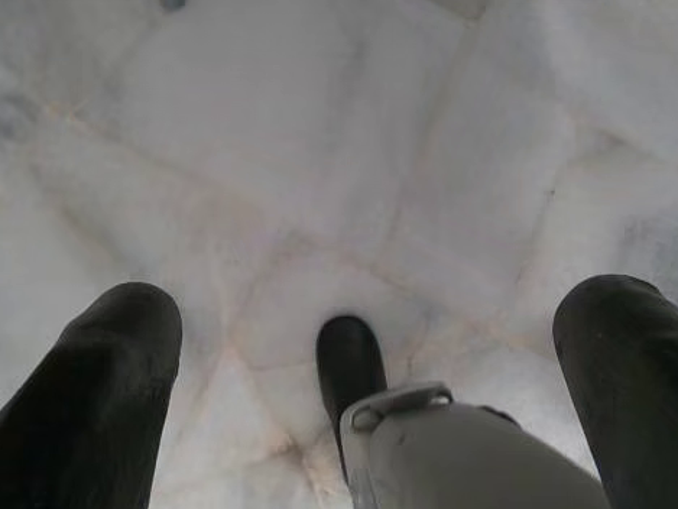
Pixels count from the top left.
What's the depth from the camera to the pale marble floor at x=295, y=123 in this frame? 62.0 cm
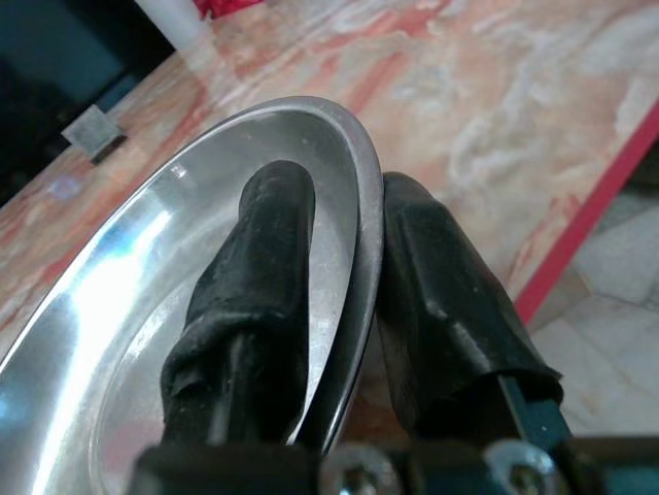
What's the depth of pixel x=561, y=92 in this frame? 17.9 cm
